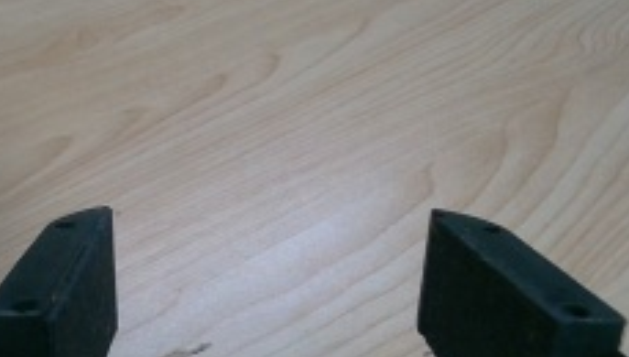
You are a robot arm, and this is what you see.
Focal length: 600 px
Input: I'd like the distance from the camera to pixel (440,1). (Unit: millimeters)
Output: Pixel (440,1) sits about 374 millimeters away.
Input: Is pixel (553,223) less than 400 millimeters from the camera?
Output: Yes
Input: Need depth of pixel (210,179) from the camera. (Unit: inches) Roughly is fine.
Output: It's about 10 inches away.
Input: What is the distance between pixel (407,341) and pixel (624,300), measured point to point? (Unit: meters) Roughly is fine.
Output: Estimated: 0.10 meters.
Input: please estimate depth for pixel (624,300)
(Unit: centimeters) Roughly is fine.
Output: Roughly 26 centimeters from the viewpoint.
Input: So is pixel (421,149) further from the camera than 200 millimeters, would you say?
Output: Yes
